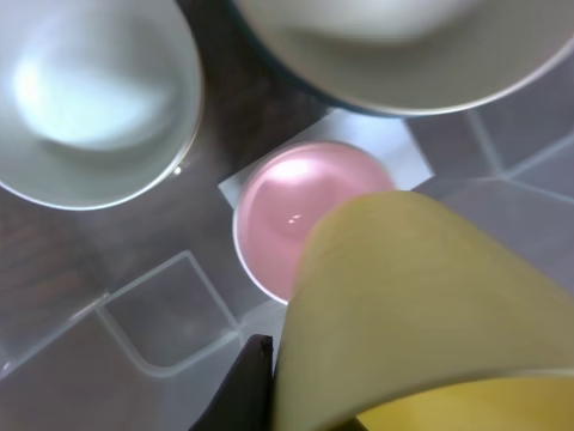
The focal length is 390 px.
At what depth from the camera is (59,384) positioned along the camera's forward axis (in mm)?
271

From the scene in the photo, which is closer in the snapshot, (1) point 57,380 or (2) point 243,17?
(2) point 243,17

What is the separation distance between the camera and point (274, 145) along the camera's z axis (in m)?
0.25

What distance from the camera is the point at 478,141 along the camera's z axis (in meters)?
0.26

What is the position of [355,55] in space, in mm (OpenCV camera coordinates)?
(41, -96, 236)

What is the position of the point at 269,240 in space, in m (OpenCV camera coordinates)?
(-0.011, 0.016, 0.252)

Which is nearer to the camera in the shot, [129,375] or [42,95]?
[42,95]

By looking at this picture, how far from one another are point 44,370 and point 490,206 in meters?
0.34

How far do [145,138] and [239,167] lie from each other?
0.06 meters

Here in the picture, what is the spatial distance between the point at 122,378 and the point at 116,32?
0.758 ft

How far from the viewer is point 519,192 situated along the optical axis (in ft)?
0.90

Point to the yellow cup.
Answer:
[446,323]

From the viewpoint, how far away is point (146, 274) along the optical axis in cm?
26.1

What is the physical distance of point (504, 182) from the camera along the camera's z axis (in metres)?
0.27

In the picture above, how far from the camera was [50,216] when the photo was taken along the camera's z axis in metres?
0.25

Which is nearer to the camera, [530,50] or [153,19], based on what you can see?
[530,50]

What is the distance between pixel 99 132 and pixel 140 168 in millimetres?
38

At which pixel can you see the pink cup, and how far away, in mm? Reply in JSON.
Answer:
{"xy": [297, 216], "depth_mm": 257}

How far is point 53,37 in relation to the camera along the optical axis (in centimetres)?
20.8
